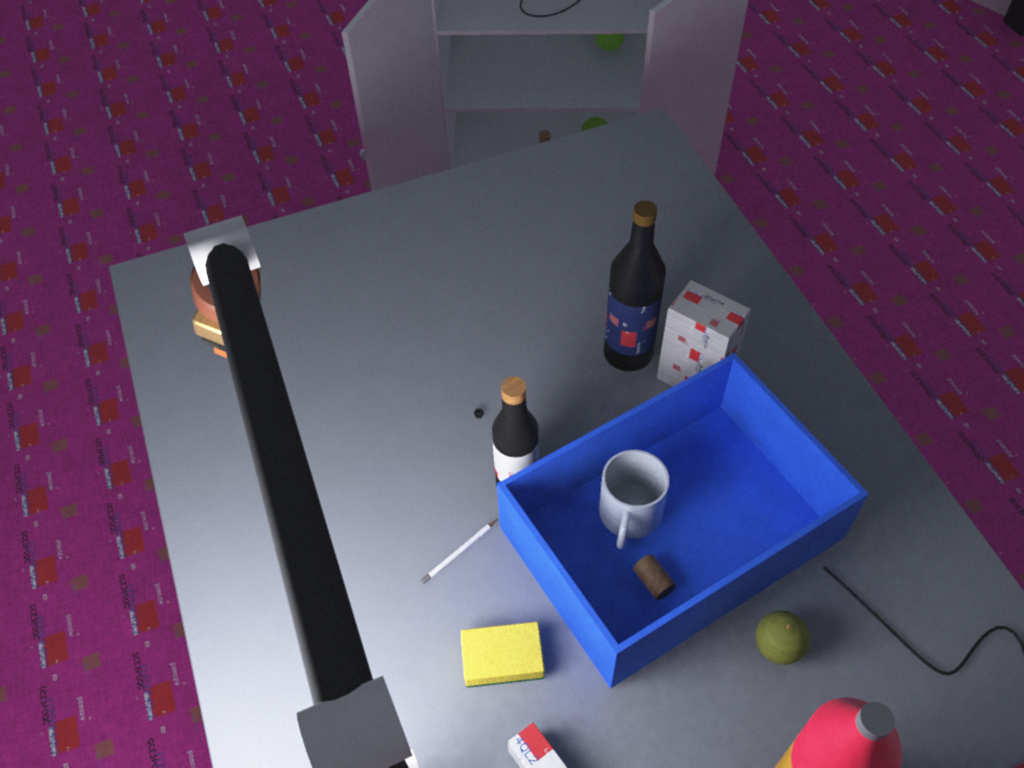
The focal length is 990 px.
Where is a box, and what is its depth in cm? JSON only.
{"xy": [700, 332], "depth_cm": 134.0}
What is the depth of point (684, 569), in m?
1.297
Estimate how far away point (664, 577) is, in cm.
125.8
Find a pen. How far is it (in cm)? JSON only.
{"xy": [457, 552], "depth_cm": 131.4}
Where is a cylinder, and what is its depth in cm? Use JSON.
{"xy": [654, 577], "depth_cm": 125.8}
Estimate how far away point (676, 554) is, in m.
1.310
